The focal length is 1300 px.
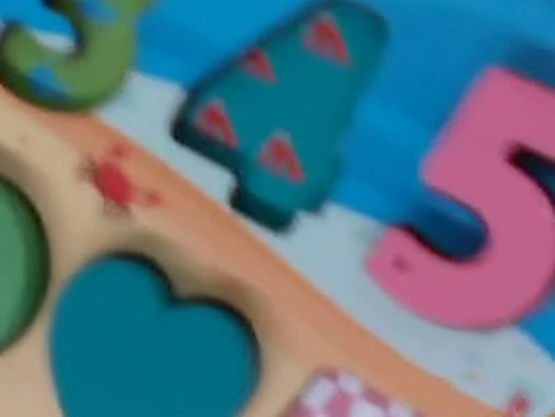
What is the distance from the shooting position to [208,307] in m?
0.219

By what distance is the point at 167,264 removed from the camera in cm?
22.7

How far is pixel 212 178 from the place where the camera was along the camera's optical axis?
0.227 m

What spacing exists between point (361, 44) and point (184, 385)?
65 millimetres

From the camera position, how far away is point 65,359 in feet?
0.731

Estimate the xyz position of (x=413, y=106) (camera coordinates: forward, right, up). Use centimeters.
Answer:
(22.0, 2.2, 1.7)

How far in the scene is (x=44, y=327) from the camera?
0.232 m

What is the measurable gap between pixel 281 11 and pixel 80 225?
0.168ft

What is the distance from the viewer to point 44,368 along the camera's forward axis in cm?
23.2

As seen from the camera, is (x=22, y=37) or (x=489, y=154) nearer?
(x=489, y=154)

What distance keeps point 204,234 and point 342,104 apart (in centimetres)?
3.2

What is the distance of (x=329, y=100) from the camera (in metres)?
0.227

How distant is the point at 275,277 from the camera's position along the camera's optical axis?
0.223 m

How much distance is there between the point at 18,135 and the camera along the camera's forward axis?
0.773 ft

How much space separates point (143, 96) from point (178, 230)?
0.082 ft

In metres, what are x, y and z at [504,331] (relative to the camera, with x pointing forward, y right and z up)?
(0.214, 0.036, -0.020)

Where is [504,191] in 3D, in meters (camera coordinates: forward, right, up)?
(0.209, 0.035, 0.003)

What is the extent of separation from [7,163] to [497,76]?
8.8 cm

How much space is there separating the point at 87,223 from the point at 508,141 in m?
0.074
